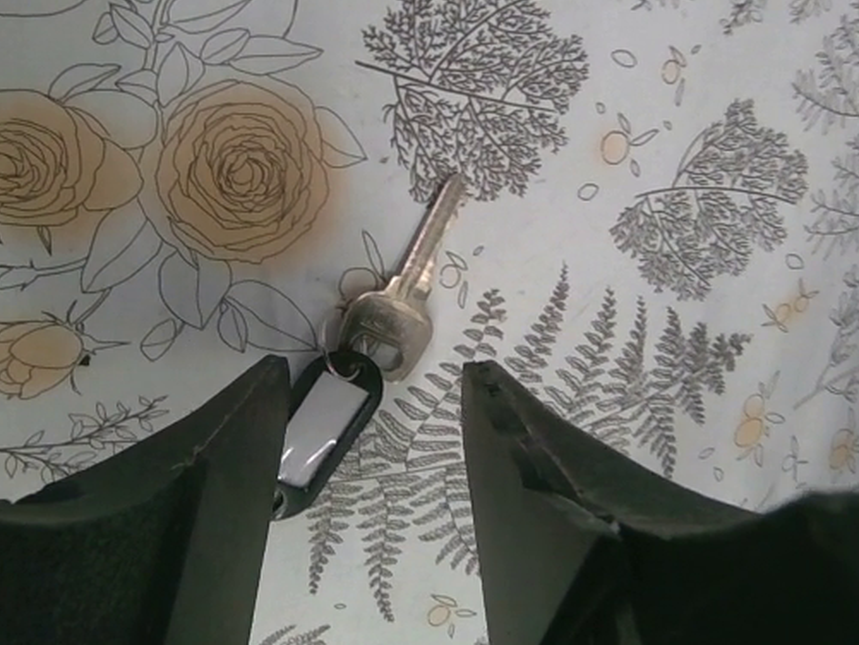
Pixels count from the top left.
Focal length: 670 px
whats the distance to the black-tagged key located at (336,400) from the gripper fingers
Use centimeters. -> 1.5 centimeters
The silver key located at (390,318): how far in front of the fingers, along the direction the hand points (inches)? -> 0.8 inches
